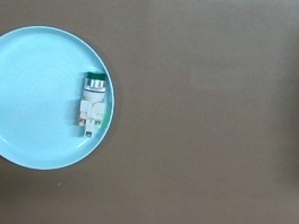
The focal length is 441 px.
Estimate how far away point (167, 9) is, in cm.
54.8
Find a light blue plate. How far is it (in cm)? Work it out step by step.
Position in the image: (18, 98)
Edges: (41, 26), (41, 169)
Apparent size = 169 − 26 = 143 px
Actual size ≈ 18.5 cm
Distance from the camera = focal length × actual size / apparent size = 441 × 18.5 / 143 = 57.1 cm
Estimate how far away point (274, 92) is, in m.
0.577
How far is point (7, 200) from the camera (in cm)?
61.7
